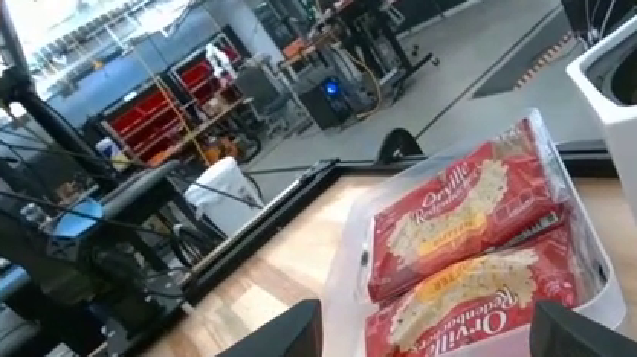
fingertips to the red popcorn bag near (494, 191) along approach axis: 24.1 cm
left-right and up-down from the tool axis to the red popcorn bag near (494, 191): right by 6.6 cm, then down by 3.6 cm
